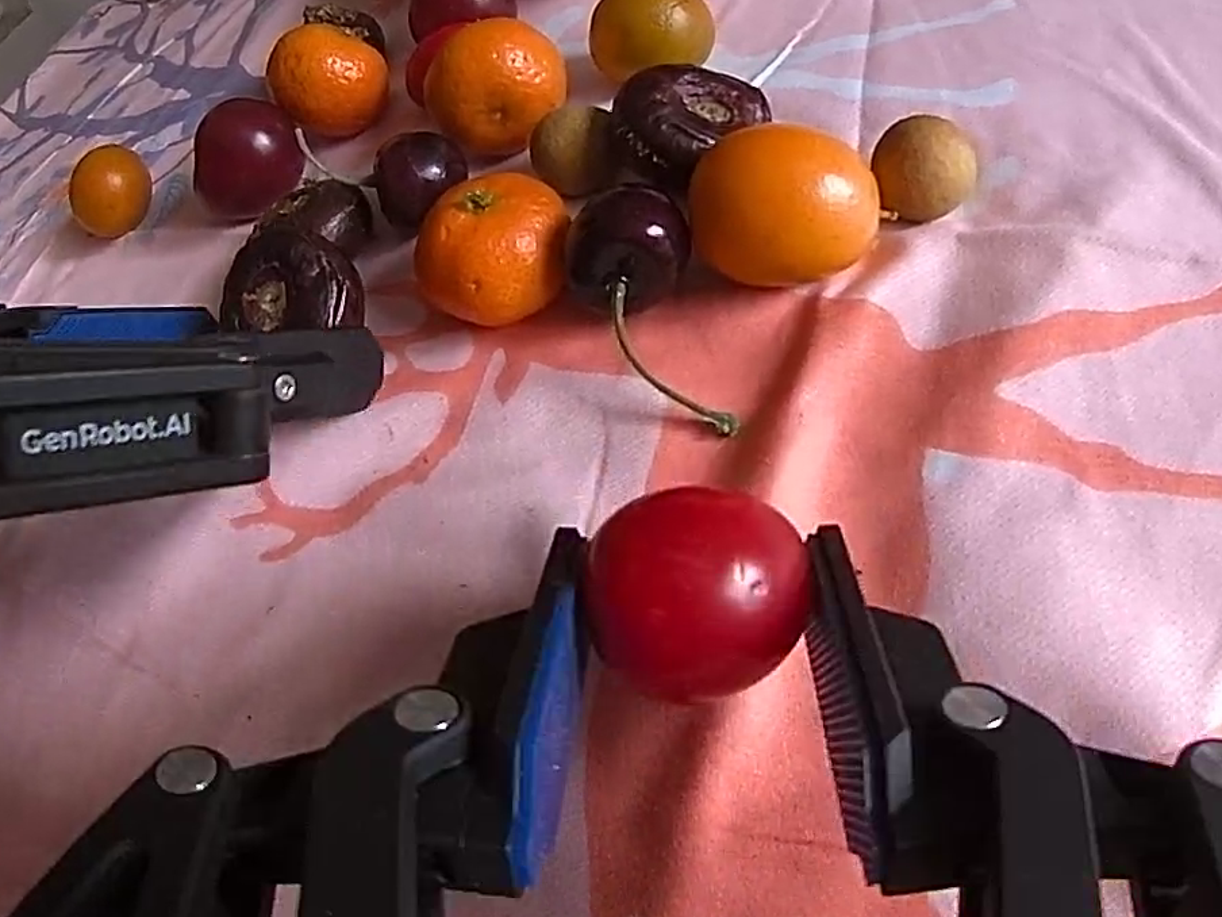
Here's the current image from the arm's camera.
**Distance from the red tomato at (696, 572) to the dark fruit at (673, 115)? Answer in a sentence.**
The straight-line distance between the dark fruit at (673, 115) and the red tomato at (696, 572) is 0.12 m.

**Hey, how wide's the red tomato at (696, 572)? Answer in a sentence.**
For the red tomato at (696, 572), the width is 0.03 m.

